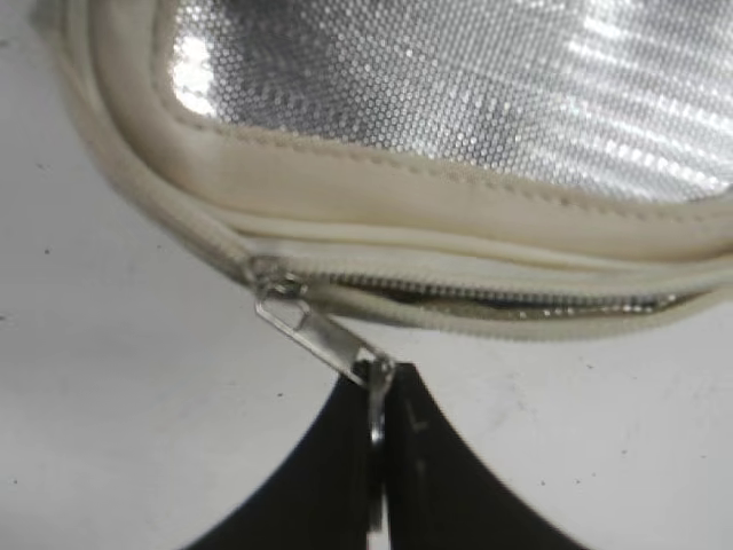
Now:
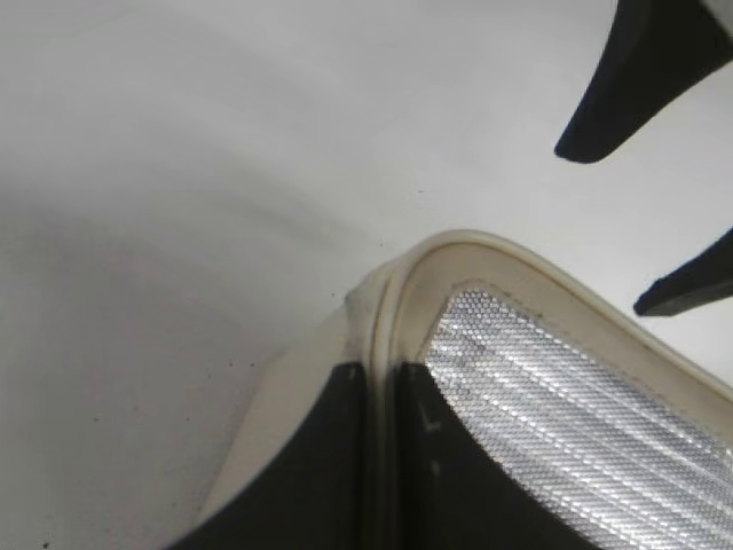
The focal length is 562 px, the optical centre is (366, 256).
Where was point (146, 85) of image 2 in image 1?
out of view
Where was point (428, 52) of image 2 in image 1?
out of view
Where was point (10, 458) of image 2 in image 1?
out of view
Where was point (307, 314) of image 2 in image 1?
out of view
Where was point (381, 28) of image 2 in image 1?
out of view
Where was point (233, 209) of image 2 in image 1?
out of view
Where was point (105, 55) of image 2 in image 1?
out of view
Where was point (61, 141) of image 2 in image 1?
out of view
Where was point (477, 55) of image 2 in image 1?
out of view
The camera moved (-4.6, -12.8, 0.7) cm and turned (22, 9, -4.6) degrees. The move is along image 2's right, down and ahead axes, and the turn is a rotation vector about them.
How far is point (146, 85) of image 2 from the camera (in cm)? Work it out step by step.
Match in image 1: out of view, so can't triangulate
Depth ≈ 28.6 cm
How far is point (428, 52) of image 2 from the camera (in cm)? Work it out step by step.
Match in image 1: out of view, so can't triangulate
Depth ≈ 34.0 cm
